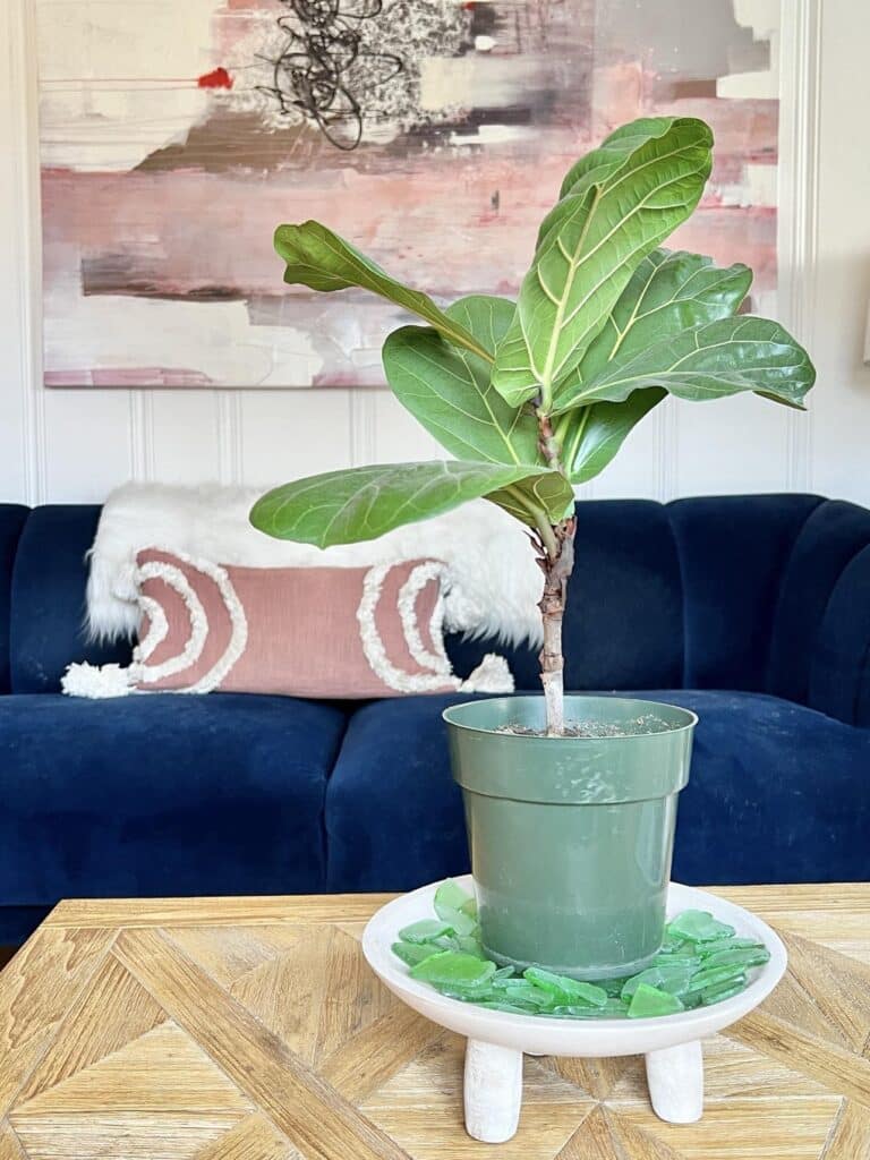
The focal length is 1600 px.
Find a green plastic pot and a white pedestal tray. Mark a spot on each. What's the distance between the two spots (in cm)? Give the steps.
Green plastic pot: at (570, 830), depth: about 112.0 cm
White pedestal tray: at (572, 1035), depth: about 106.8 cm
Gap in the image plane: about 12.9 cm
Depth gap = 112.0 - 106.8 = 5.2 cm
Straight-line distance = sqrt(gap in the image plane^2 + depth gap^2) = sqrt(12.9^2 + 5.2^2) = 13.9 cm
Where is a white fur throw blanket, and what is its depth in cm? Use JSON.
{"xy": [230, 539], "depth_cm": 230.2}
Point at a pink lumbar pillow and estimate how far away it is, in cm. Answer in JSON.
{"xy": [289, 631], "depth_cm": 221.3}
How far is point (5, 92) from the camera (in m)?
2.665
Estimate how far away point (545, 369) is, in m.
1.142
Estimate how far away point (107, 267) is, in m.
2.627
